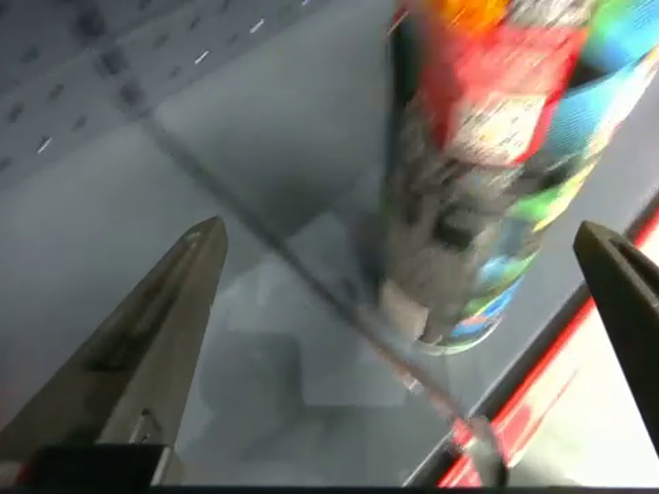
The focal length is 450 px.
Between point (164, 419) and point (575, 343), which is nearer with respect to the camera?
point (164, 419)

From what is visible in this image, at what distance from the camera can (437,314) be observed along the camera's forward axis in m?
0.185

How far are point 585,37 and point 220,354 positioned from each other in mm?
211

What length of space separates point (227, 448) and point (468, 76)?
0.632 ft

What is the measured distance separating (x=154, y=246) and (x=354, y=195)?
0.407 feet

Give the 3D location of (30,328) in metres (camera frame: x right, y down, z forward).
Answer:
(-0.159, 0.044, 0.256)

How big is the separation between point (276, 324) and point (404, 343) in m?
0.069

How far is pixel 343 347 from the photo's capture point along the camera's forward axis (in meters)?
0.234

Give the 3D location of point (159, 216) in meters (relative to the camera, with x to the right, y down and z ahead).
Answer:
(-0.104, -0.019, 0.289)

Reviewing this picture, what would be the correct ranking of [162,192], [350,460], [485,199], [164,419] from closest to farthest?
[164,419] < [485,199] < [350,460] < [162,192]

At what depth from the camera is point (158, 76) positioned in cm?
32.3

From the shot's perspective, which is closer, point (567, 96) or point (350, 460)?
point (567, 96)

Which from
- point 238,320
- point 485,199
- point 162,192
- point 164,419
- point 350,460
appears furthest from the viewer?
point 162,192

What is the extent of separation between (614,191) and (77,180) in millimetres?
345

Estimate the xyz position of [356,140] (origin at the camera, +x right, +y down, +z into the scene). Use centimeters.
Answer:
(1.9, -7.2, 30.6)

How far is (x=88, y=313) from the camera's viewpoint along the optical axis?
25.8 cm

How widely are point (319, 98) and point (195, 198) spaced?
0.115 meters

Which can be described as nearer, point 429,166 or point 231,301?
point 429,166

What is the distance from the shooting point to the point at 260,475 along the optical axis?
0.206 m

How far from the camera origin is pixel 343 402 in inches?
8.65

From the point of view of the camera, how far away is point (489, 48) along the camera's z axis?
90 millimetres

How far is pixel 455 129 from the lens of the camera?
110 mm

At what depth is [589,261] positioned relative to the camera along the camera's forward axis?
114 millimetres
